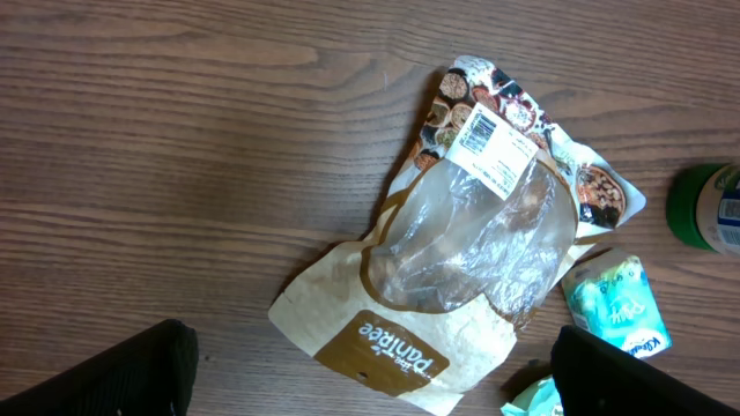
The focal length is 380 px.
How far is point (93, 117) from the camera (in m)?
0.241
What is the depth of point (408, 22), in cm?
25.6
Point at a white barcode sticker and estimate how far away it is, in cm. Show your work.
Pixel: (491, 150)
Edge pixels: (461, 128), (522, 173)
Span in the image = √((522 - 461)² + (173 - 128)²) = 76 px
Actual span ≈ 4.6 cm
Depth = focal length × actual span / span in the image = 380 × 4.6 / 76 = 23.0 cm
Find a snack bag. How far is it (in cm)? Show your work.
Pixel: (407, 307)
Edge pixels: (340, 371), (557, 125)
Span in the image = √((557 - 340)² + (371 - 125)²) = 328 px
Actual span ≈ 21.2 cm
Depth = focal length × actual span / span in the image = 380 × 21.2 / 328 = 24.6 cm
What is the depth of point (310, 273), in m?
0.244
